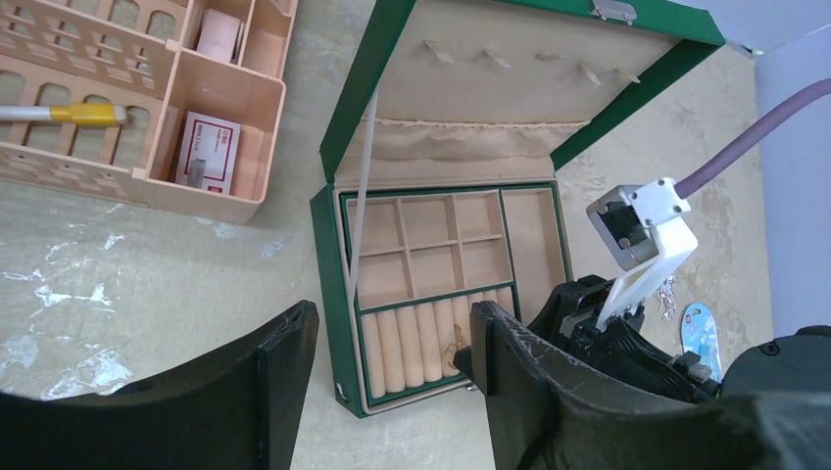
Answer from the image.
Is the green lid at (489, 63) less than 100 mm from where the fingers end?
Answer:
no
